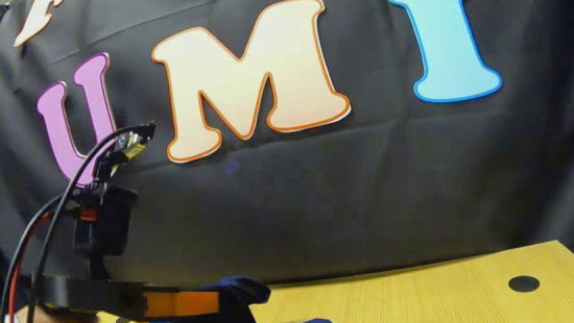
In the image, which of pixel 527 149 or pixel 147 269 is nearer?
pixel 527 149

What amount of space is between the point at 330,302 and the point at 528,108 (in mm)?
531

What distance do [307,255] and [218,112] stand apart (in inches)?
13.89

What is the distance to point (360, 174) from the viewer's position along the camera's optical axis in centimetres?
56.2

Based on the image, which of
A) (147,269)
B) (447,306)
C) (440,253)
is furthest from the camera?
(147,269)

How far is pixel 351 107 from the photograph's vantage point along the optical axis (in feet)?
1.812

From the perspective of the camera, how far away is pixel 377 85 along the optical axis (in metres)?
0.538

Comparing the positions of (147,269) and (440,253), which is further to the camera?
(147,269)

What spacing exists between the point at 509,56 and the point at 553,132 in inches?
6.91

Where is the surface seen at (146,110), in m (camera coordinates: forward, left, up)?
(0.639, 0.292, 0.127)

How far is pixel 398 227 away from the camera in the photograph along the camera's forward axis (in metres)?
0.561

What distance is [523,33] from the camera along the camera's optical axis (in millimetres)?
448

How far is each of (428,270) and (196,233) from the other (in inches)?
18.66

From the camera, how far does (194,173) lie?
0.636 metres

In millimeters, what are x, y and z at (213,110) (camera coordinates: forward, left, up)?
(609, 140, 109)

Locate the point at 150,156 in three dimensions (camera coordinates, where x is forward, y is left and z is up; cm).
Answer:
(65.1, 28.4, 2.2)

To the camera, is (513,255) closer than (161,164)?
Yes

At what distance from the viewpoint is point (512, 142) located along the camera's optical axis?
47.6cm

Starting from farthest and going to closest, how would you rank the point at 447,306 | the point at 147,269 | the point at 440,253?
1. the point at 147,269
2. the point at 440,253
3. the point at 447,306

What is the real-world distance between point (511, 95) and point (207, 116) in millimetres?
543

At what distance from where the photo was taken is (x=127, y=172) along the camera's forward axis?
672 mm

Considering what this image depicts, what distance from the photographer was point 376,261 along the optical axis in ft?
1.920

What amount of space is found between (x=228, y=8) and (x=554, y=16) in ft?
2.045
